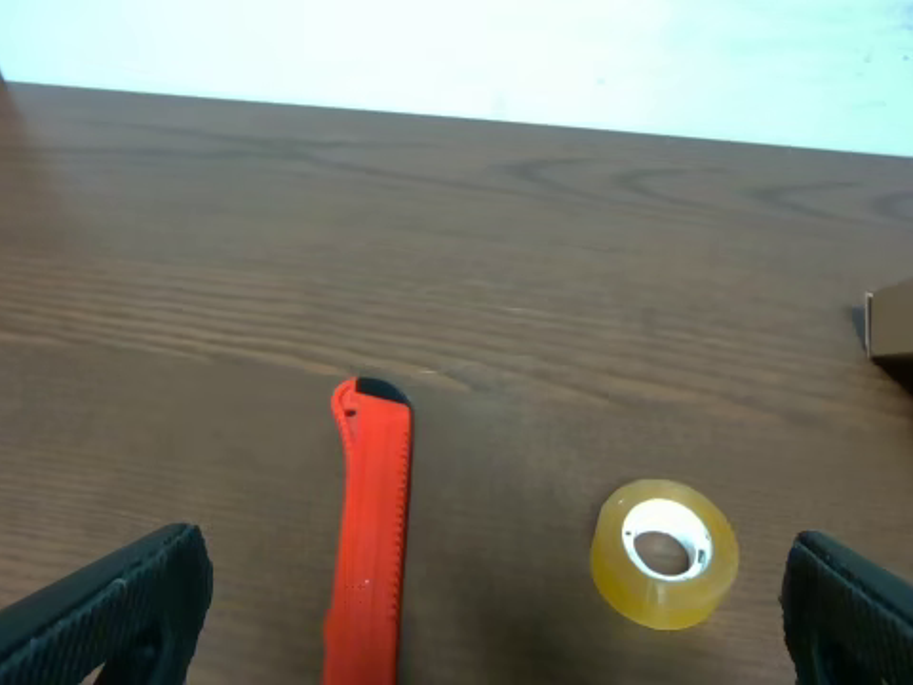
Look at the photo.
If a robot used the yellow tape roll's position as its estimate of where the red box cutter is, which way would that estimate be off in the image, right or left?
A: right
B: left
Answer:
A
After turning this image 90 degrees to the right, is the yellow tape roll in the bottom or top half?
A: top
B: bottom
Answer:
B
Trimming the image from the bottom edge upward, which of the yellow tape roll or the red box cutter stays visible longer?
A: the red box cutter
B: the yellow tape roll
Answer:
A
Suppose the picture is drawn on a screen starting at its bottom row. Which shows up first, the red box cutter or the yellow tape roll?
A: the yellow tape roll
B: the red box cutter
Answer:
A
